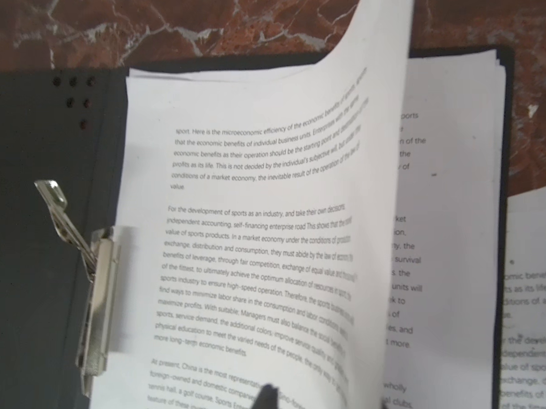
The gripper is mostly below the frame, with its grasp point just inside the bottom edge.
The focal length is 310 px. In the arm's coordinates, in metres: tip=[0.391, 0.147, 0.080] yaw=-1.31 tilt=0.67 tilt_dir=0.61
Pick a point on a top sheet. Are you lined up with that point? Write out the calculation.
Top sheet: at (243, 256)
Going straight down, the gripper lands at: (344, 349)
Error right in the image ≈ -0.058 m
Error up in the image ≈ 0.044 m
Image right, in the arm's axes = (cos(yaw), sin(yaw)) = (cos(-1.31), sin(-1.31)) = (0.258, -0.966)
Image up, in the arm's axes = (-sin(yaw), cos(yaw)) = (0.966, 0.258)
Move = error right · image right + error up · image up = -0.058 · (0.258, -0.966) + 0.044 · (0.966, 0.258) = (0.028, 0.067) m
New position = tip + move = (0.391, 0.147) + (0.028, 0.067) = (0.419, 0.214) m
Length of the move = √(0.028² + 0.067²) = 0.073 m
Lined up (within 0.02 m)? 0.073 ≥ 0.02, so no
